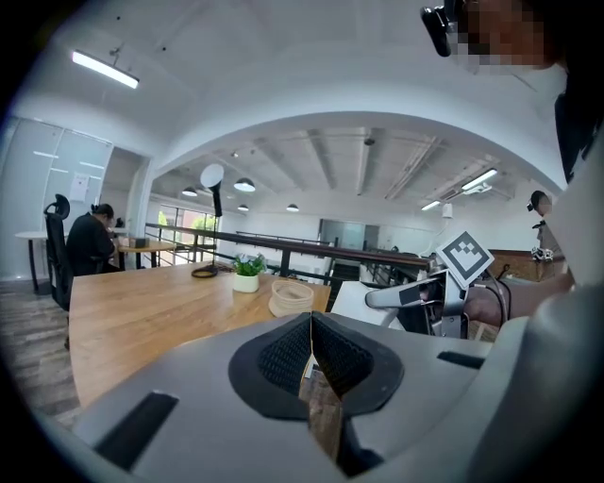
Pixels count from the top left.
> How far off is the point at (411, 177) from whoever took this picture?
about 3.89 meters
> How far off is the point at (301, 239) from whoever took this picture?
about 6.44 meters
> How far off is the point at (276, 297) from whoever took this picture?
about 0.47 meters
